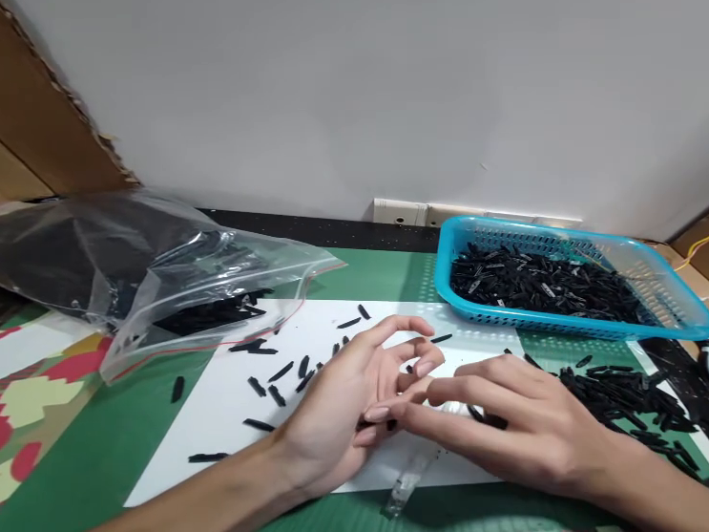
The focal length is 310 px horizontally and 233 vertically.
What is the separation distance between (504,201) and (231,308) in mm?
414

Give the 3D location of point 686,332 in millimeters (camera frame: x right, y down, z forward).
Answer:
(324, 89, 231)

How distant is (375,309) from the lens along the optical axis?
1.125 ft

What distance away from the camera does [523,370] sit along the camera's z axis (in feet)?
0.58

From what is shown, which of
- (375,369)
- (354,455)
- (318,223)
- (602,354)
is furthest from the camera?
(318,223)

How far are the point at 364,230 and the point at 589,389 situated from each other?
0.39 metres

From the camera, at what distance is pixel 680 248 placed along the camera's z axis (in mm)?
419

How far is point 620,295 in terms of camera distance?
314mm

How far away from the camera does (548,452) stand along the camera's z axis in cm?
13.1

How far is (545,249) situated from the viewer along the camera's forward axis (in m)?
0.39

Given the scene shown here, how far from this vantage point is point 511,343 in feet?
0.98

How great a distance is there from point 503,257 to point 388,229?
0.633 ft

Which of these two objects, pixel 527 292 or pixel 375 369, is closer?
pixel 375 369

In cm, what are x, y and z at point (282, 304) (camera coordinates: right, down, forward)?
(-7.1, 5.4, 35.0)

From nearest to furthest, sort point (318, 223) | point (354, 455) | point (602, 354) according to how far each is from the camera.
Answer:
point (354, 455) < point (602, 354) < point (318, 223)

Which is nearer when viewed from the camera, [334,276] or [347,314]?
[347,314]

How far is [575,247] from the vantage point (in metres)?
0.38

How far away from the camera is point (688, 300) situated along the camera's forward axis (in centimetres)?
26.3

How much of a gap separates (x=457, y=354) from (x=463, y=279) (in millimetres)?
114

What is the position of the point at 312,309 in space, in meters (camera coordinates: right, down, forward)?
(-0.042, 0.063, 0.351)

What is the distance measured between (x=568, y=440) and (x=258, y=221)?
50.4 cm

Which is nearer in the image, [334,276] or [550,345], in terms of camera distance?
[550,345]

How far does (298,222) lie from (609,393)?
19.18 inches
